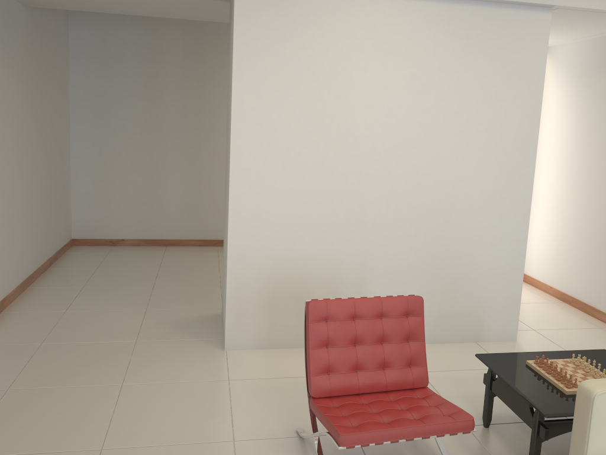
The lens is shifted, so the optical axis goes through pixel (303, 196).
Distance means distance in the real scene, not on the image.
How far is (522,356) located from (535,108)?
80.7 inches

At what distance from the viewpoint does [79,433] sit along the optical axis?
2.92 m

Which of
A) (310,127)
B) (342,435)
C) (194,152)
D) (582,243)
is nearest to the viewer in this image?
(342,435)

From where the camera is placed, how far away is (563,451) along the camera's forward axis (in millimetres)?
2967

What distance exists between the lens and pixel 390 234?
4166mm

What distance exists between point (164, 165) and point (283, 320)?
12.3 feet

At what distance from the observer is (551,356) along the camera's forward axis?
10.6 feet

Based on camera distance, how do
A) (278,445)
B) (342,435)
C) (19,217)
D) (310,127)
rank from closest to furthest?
(342,435)
(278,445)
(310,127)
(19,217)

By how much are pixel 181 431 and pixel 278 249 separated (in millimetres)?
1483

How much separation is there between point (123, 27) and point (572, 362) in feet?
20.5

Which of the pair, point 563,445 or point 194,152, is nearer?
point 563,445

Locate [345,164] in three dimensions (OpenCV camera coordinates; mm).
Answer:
(329, -242, 4022)

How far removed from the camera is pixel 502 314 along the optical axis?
445 centimetres

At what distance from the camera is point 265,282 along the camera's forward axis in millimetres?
4038

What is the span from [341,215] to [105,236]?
169 inches

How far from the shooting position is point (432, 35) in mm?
3998

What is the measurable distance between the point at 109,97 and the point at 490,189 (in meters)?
4.99

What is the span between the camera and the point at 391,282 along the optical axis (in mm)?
4229

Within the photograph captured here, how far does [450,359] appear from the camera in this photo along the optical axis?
13.4 ft

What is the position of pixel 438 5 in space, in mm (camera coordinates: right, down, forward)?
(1025, -1451, 3973)

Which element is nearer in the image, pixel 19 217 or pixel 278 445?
pixel 278 445

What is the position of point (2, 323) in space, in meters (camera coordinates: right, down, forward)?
(-2.51, 1.06, 4.37)

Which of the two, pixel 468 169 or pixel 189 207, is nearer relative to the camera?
pixel 468 169
